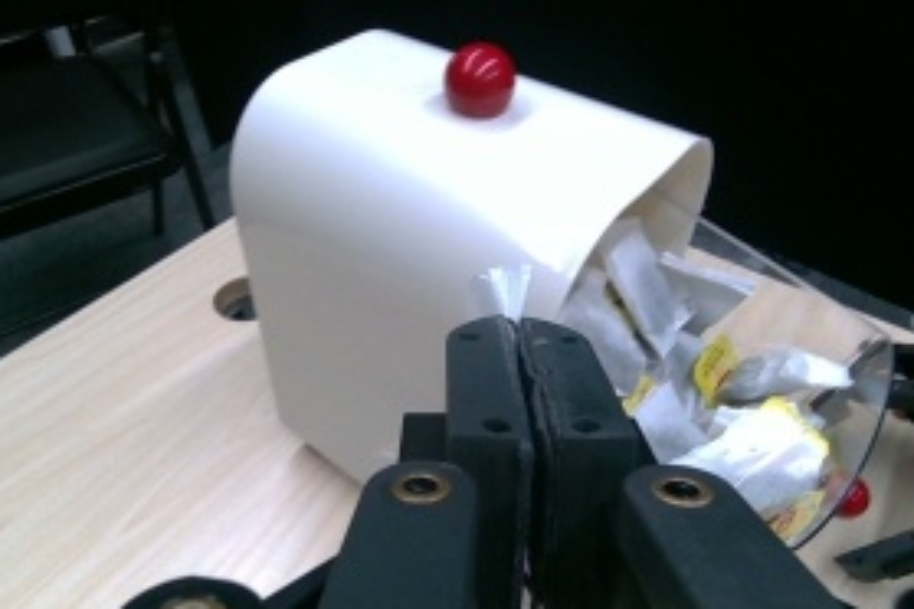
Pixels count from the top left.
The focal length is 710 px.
1. 50mm of clearance, enough for the red knob at (479, 76)? Yes or no?
Yes
2. Give me the range from the camera to the red knob at (479, 76). No need to be exact. Use a full sentence.
The camera depth at the red knob at (479, 76) is 247mm.
